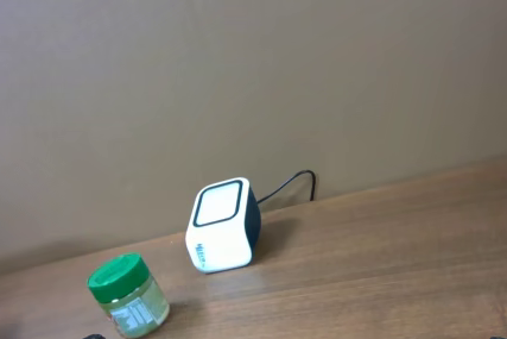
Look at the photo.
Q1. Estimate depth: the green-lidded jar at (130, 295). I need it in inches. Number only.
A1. 17.0

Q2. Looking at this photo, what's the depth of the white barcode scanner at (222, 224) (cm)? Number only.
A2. 51.6

